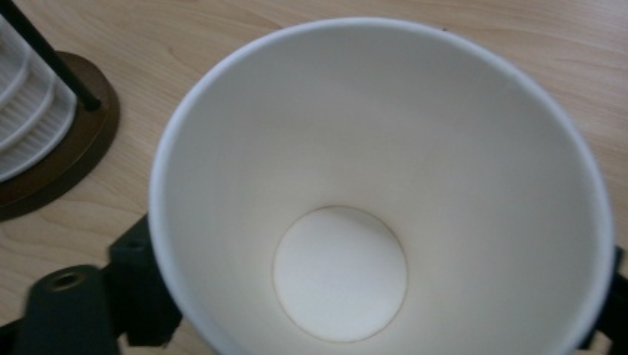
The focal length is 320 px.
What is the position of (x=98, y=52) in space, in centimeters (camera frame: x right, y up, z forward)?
(-13.8, 8.0, 20.6)

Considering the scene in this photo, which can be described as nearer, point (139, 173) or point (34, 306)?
point (34, 306)

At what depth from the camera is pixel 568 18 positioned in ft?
0.719

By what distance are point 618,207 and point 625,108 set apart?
0.224ft

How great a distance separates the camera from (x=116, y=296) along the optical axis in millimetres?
62

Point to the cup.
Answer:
(341, 184)

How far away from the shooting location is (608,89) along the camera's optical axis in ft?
0.615

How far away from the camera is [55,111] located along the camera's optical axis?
15.3 centimetres

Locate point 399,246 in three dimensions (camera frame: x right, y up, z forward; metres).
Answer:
(0.034, -0.027, 0.127)

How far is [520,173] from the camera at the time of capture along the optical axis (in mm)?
72

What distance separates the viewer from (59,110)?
0.155 m

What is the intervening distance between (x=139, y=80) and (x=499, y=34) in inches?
9.13

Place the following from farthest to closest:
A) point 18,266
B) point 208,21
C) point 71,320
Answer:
point 208,21
point 18,266
point 71,320

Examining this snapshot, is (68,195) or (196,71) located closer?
(68,195)

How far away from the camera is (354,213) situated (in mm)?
137

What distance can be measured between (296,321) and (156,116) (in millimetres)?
136

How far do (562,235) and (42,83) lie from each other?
0.197 meters

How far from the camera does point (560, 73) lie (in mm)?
195
